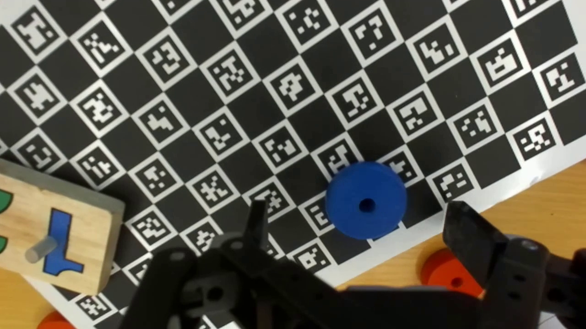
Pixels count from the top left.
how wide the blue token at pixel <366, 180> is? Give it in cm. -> 3.8
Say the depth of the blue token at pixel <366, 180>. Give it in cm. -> 15.2
